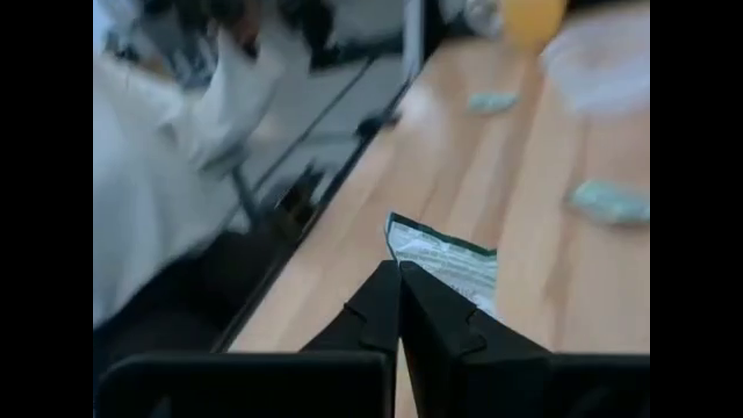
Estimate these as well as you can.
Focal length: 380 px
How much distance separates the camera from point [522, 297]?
About 23.9 cm

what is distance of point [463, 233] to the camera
About 29.7 cm

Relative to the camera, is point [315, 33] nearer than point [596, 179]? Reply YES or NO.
NO

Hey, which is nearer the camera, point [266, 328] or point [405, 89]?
Point [266, 328]

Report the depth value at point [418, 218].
About 33.0 cm

